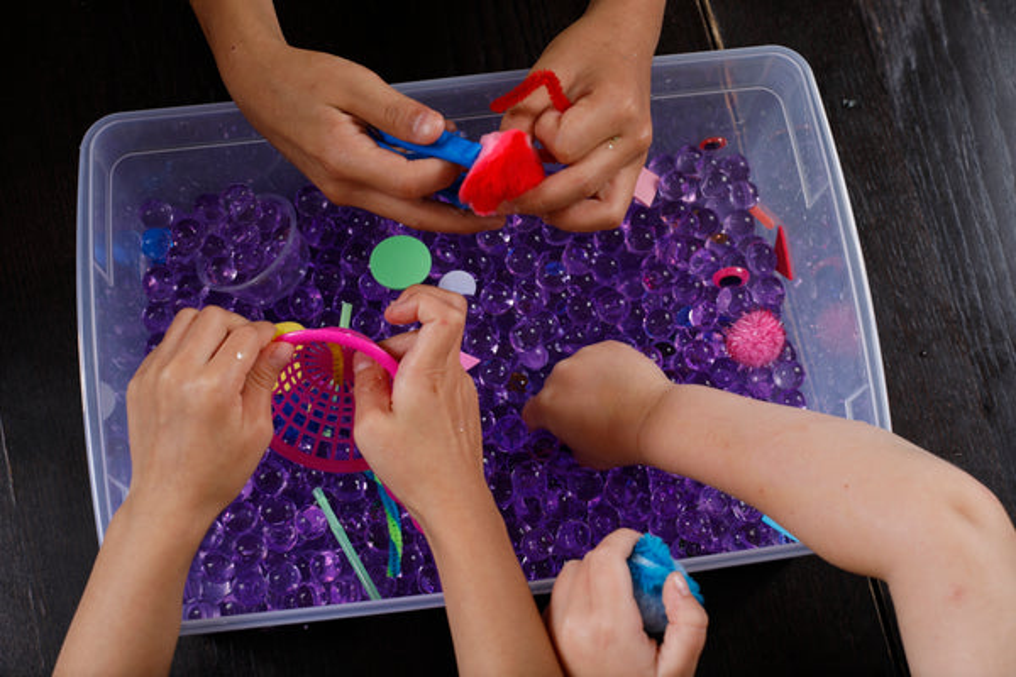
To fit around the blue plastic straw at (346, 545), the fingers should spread 5 mm.
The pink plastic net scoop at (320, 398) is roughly 81 mm across.
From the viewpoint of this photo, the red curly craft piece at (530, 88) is 435 mm away.
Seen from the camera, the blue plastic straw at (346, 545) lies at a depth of 532 mm.
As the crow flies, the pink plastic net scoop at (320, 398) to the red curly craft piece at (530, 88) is 217 mm.
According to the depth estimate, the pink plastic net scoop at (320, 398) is 534 mm from the camera.
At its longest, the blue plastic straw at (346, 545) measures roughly 72 mm.
